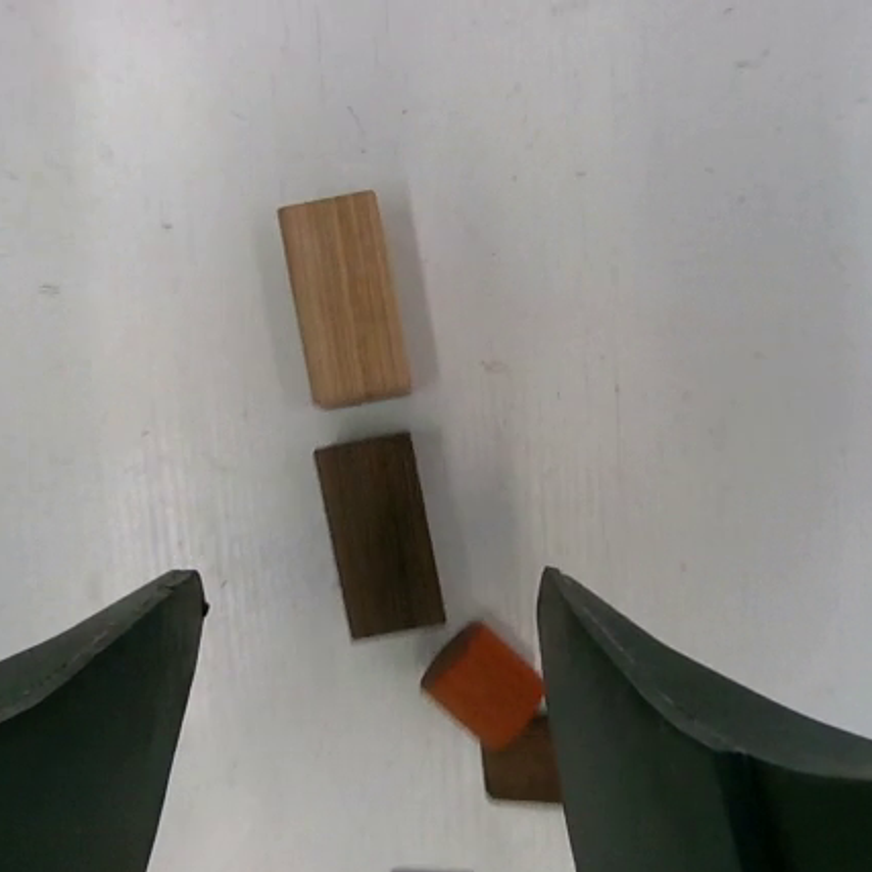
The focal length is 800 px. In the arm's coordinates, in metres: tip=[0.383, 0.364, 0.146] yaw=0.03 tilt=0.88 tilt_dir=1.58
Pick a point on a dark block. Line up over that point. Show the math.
Dark block: pixel (372, 495)
Going straight down, the gripper lands at: (378, 555)
Offset right in the picture ~ -0.001 m
Offset up in the picture ~ 0.018 m
Picture right, in the arm's axes = (cos(yaw), sin(yaw)) = (cos(0.03), sin(0.03)) = (1.000, 0.030)
Picture up, in the arm's axes = (-sin(yaw), cos(yaw)) = (-0.030, 1.000)
Move = offset right * picture right + offset up * picture up = -0.001 * (1.000, 0.030) + 0.018 * (-0.030, 1.000) = (-0.002, 0.018) m
Target = tip + move = (0.383, 0.364) + (-0.002, 0.018) = (0.381, 0.382) m
Distance to move = sqrt((-0.002)**2 + 0.018**2) = 0.018 m
Already lined up (within 0.02 m)? 0.018 < 0.02, so yes
